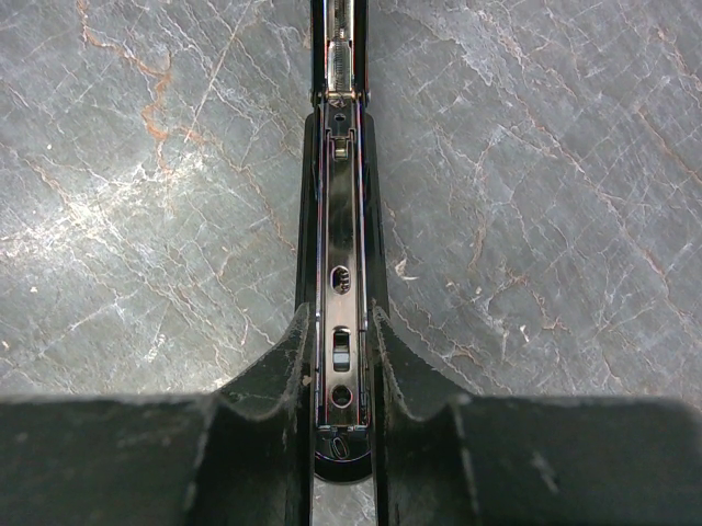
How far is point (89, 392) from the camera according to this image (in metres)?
0.190

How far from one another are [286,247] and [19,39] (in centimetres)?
14.5

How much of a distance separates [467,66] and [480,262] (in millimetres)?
99

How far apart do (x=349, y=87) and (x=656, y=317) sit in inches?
8.11

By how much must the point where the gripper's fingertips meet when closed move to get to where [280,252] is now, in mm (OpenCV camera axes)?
(-30, -23, 52)

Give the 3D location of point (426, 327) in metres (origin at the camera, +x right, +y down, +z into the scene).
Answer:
(0.038, 0.031, 0.213)

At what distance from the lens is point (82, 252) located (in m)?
0.188

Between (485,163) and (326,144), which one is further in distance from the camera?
(485,163)

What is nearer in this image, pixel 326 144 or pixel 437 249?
pixel 326 144

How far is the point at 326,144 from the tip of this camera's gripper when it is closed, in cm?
6.4

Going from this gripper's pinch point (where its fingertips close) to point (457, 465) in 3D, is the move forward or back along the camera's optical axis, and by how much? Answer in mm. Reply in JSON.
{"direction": "back", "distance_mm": 112}

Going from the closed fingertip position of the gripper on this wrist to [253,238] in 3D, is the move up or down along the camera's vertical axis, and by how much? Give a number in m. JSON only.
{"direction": "up", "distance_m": 0.030}

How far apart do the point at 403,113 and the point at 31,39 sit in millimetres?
168

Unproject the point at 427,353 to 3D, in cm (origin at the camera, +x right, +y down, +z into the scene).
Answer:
(3.9, 4.5, 21.3)

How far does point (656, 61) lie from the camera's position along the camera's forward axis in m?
0.232

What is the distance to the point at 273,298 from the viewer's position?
0.660 feet

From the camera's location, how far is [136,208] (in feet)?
0.629

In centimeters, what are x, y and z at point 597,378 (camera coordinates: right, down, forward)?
(13.3, 6.2, 22.8)

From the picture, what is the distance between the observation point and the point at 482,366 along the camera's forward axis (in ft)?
0.713

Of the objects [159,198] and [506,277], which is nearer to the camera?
[159,198]

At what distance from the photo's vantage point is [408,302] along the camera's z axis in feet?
0.693

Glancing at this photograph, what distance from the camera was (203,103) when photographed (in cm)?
19.6

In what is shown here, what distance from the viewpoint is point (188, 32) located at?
0.195m

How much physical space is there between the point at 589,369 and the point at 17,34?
12.45 inches

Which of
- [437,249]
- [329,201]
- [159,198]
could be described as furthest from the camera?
[437,249]

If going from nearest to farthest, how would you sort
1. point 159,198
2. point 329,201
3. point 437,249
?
point 329,201
point 159,198
point 437,249

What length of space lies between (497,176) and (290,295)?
0.394 feet
